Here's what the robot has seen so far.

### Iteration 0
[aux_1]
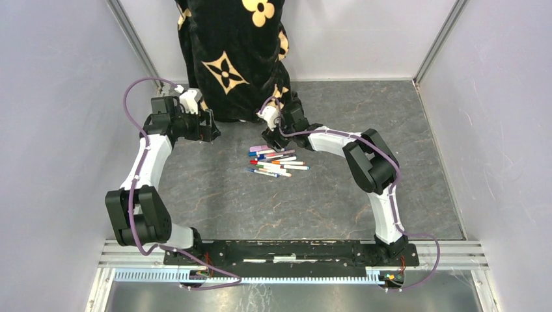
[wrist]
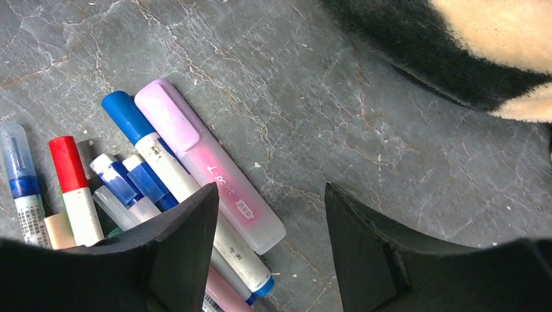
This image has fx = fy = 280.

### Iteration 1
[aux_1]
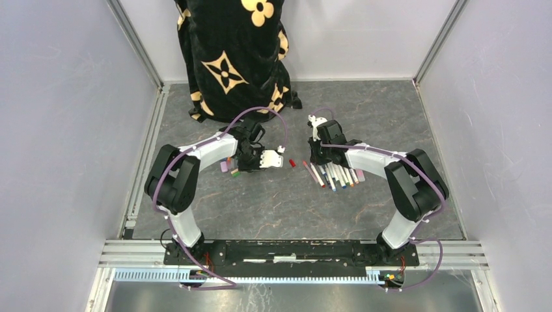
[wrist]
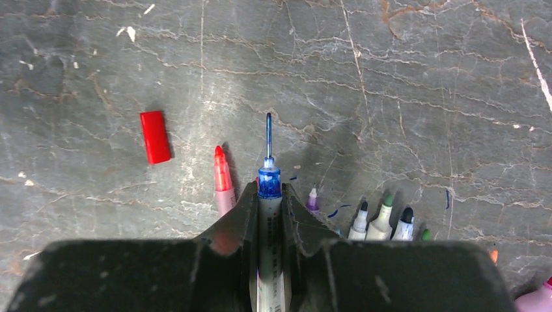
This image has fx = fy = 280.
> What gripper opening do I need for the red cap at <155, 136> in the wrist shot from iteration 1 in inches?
0.5 inches
